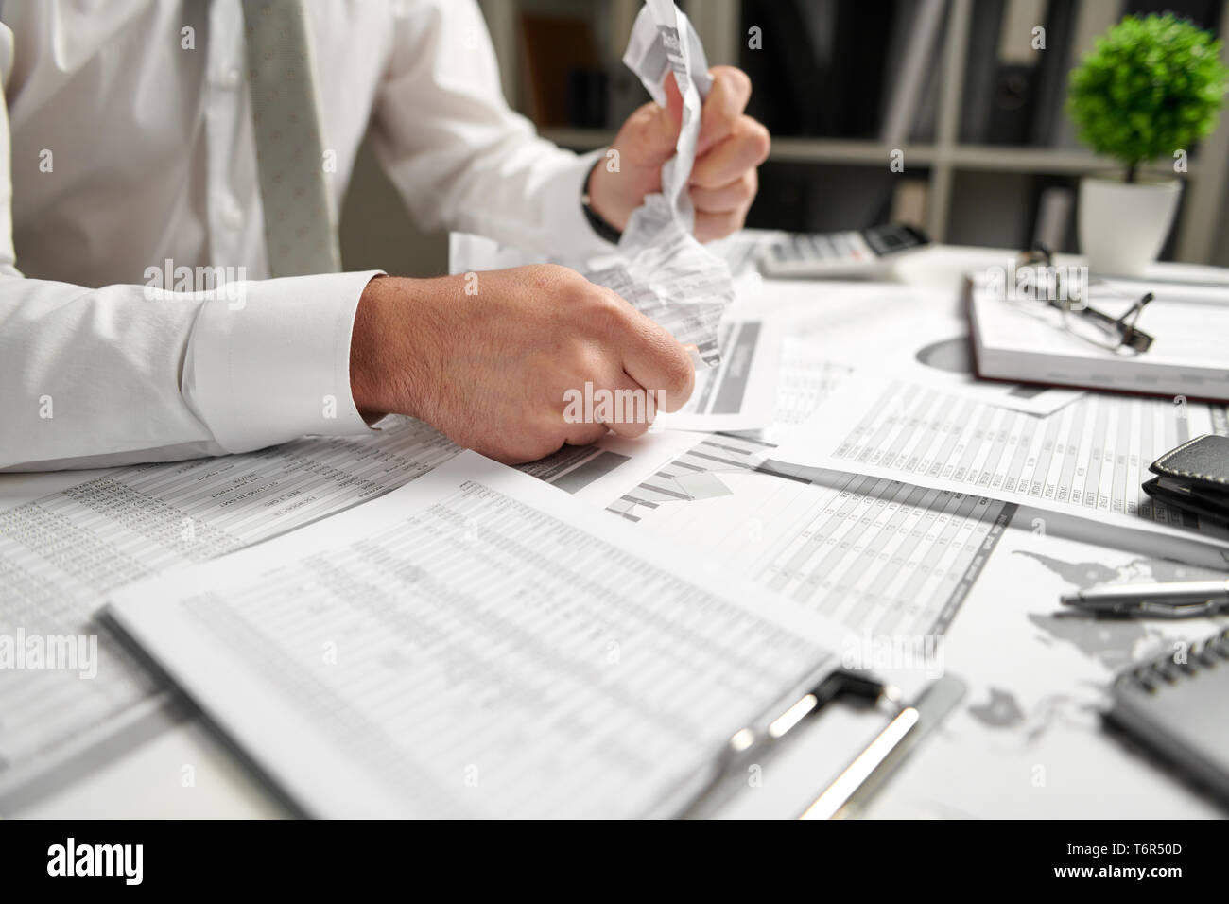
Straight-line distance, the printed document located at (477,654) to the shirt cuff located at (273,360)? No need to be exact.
18cm
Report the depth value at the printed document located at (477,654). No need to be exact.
27cm
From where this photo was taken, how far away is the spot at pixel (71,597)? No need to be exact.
30cm
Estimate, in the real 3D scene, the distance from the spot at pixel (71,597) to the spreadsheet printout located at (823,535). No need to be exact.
26cm
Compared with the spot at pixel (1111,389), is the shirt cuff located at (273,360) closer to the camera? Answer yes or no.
yes
